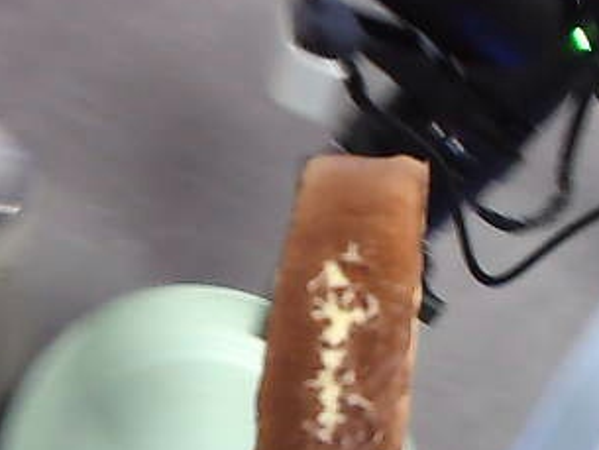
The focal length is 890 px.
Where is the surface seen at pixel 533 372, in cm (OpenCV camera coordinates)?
(16.2, 10.2, 60.7)

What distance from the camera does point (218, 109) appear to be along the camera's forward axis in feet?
2.28

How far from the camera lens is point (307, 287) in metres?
0.09

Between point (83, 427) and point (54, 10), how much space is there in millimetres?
391

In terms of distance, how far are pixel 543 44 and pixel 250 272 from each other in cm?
30.3

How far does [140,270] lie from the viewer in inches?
23.45

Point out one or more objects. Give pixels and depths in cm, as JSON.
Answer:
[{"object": "bread", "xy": [344, 380], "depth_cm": 8.9}]

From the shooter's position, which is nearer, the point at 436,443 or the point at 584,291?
the point at 436,443

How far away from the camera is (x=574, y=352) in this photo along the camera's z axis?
62.4 centimetres

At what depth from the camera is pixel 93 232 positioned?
60.7cm

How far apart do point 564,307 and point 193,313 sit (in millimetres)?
302

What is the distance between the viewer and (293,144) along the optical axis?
0.69 metres

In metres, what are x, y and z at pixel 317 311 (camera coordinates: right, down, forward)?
(0.002, 0.009, 0.091)

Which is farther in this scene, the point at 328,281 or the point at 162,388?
the point at 162,388

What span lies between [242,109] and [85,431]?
1.063 feet

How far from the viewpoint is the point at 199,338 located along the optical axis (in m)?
0.48

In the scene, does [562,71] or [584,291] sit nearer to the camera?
[562,71]

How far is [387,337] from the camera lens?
9.1 centimetres
